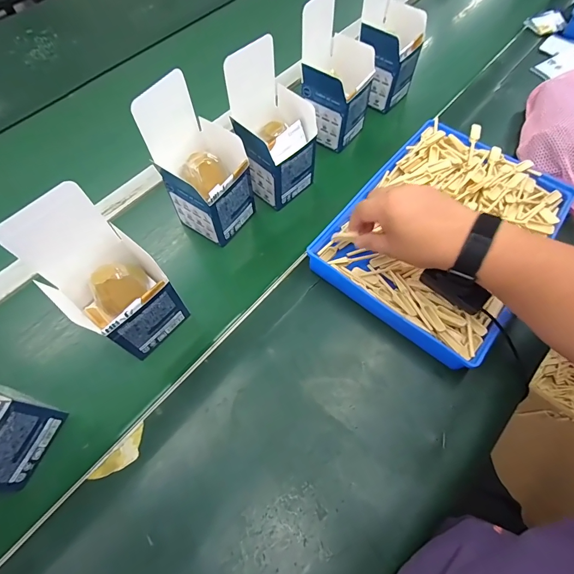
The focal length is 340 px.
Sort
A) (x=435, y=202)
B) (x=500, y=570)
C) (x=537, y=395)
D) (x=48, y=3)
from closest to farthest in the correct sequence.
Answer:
(x=500, y=570) → (x=435, y=202) → (x=537, y=395) → (x=48, y=3)

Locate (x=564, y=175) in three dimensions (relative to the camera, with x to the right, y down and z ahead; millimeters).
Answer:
(390, -157, 480)

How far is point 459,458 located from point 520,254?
22.1 centimetres

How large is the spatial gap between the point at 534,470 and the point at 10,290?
806mm

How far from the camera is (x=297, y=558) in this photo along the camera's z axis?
1.062 ft

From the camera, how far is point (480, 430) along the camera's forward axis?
37.9cm

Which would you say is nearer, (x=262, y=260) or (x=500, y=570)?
(x=500, y=570)

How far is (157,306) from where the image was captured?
1.225ft

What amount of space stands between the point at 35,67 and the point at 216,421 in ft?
2.492

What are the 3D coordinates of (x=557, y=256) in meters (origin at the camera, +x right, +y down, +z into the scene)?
(0.230, -0.026, 0.290)

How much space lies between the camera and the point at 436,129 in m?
0.520

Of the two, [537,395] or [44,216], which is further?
[537,395]

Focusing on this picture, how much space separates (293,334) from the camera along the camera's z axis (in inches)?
16.52

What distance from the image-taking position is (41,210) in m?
0.297

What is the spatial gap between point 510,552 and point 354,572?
144 mm

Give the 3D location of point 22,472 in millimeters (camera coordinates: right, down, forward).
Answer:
(-266, 187, 345)

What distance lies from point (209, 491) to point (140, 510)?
6.9cm

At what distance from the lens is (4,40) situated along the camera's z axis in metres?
0.679

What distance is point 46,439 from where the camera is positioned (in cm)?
36.4

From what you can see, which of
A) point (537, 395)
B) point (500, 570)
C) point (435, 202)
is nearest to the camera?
point (500, 570)

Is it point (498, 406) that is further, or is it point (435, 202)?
point (498, 406)

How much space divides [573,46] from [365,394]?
0.782 m

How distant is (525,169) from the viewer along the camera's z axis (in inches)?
18.96
